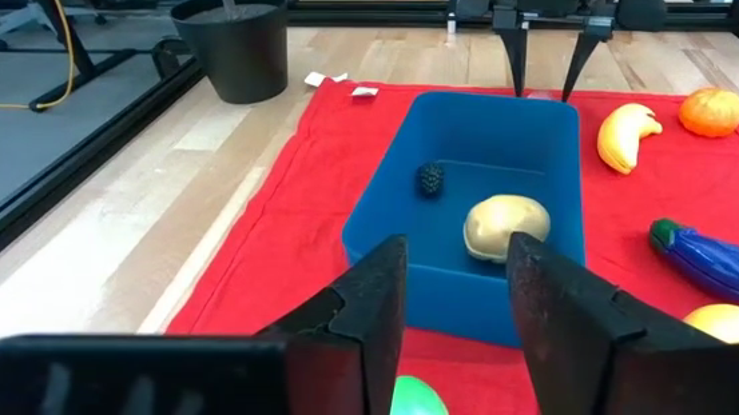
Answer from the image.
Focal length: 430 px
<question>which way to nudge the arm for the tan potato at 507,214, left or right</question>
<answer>Right for the tan potato at 507,214.</answer>
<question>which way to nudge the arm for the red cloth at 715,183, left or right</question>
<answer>Right for the red cloth at 715,183.</answer>
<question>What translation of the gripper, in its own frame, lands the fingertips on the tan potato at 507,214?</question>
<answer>It's 1.8 in right, 2.4 in down and 6.3 in forward in the gripper's frame.</answer>
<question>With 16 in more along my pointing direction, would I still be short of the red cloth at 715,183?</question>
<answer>No</answer>
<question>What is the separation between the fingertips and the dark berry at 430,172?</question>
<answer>Estimated at 9.3 in.</answer>
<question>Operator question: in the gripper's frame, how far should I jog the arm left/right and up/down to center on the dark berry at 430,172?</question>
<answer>You'd move 0.1 in left and 2.3 in down.</answer>
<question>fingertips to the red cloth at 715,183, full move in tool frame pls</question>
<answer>In the end effector's own frame, reaching the red cloth at 715,183 takes a move of 9.0 in right, 2.6 in down and 9.2 in forward.</answer>
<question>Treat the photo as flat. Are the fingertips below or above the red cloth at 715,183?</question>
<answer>The fingertips appear below the red cloth at 715,183 in the photo.</answer>
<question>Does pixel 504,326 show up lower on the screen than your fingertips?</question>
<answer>Yes.</answer>
